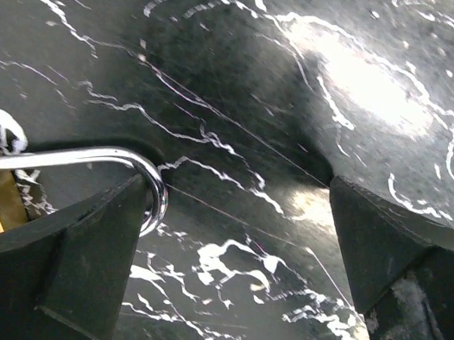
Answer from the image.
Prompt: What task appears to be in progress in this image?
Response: The gripper appears to be positioned with its fingers open near a padlock-like object, possibly in order to handle it, although the exact task is not certain.

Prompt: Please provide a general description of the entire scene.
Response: The photograph shows a glossy black surface with white, marble-like veining and bright reflections. Two dark gripper fingers extend into view from the lower left and lower right. At the left edge, a curved, shiny metal bar and part of a gold-coloured body, resembling a padlock, are partly visible.

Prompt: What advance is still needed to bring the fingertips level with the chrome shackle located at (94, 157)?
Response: 5 millimetres

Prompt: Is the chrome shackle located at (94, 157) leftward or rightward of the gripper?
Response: left

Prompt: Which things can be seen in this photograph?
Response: Two dark gripper fingers, a partly visible gold-coloured object with a curved silvery bar that resembles a padlock, and a black marble-patterned surface are in view.

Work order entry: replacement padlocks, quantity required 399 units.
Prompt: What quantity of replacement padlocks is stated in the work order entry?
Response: The work order entry states a quantity of 399 units.

